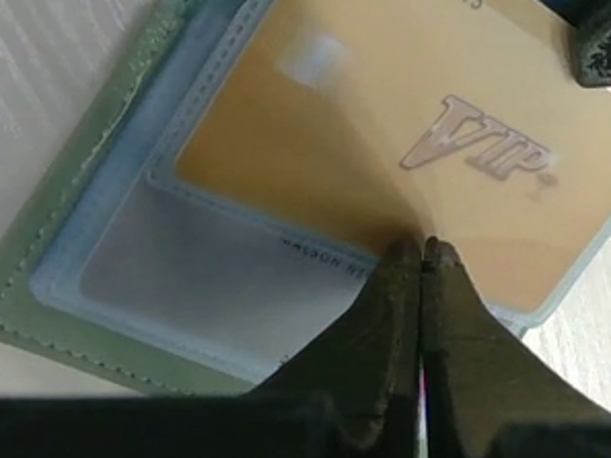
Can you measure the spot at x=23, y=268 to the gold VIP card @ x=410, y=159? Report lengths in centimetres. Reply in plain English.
The segment joining the spot at x=23, y=268 and the gold VIP card @ x=410, y=159 has a length of 6.5 centimetres.

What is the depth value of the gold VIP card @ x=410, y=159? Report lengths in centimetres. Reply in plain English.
The range from the camera to the gold VIP card @ x=410, y=159 is 13.9 centimetres.

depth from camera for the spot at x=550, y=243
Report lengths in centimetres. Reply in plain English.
Looking through the camera, the spot at x=550, y=243 is about 15.6 centimetres away.

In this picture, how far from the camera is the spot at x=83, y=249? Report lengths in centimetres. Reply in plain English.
The distance between the lens and the spot at x=83, y=249 is 13.4 centimetres.

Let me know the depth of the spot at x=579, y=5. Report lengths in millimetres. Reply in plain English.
Relative to the camera, the spot at x=579, y=5 sits at a depth of 131 millimetres.

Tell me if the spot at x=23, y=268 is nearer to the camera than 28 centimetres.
yes

